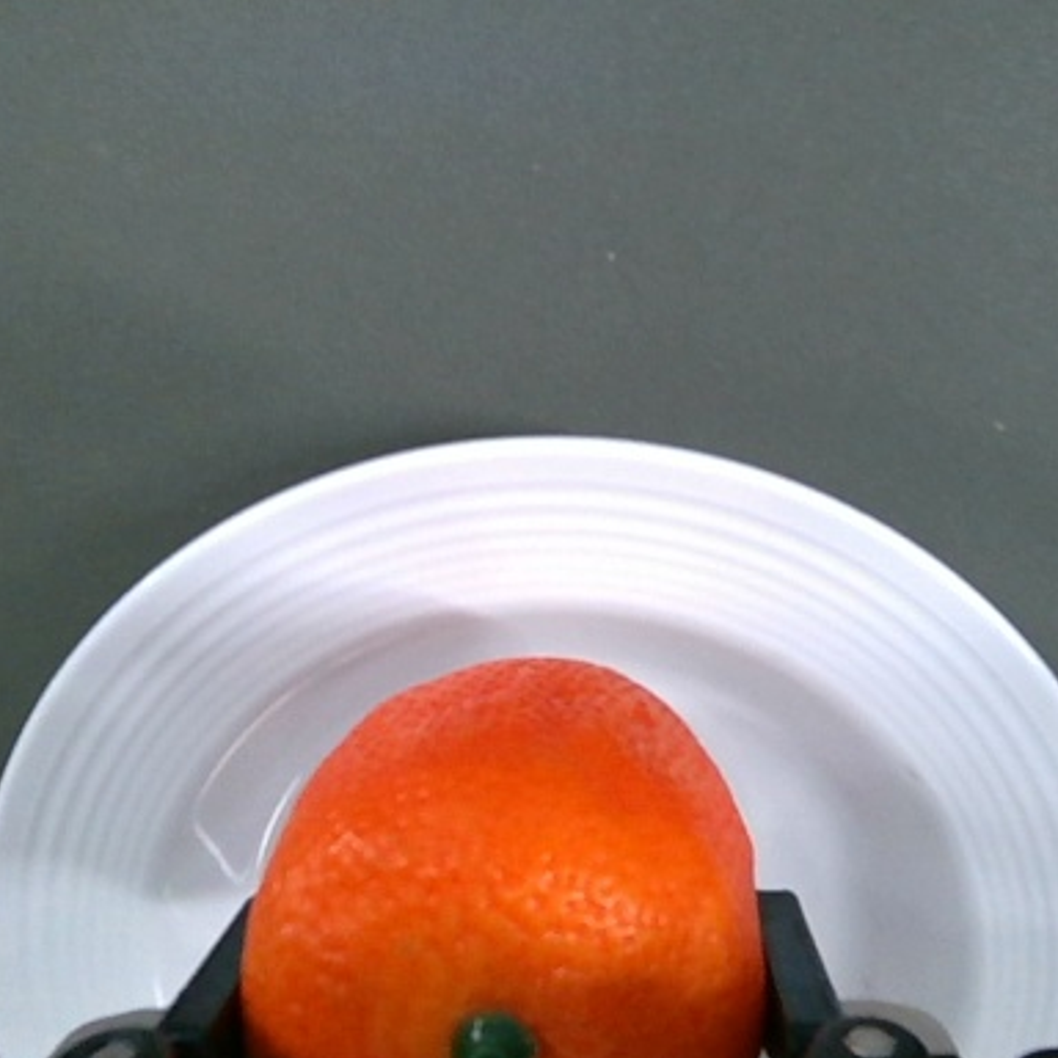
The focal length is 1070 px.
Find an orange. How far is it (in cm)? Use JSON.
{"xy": [502, 962], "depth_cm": 11.4}
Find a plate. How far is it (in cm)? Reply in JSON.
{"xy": [918, 775], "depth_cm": 19.7}
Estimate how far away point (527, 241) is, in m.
0.19
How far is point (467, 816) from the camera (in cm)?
12.2
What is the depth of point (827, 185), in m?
0.19
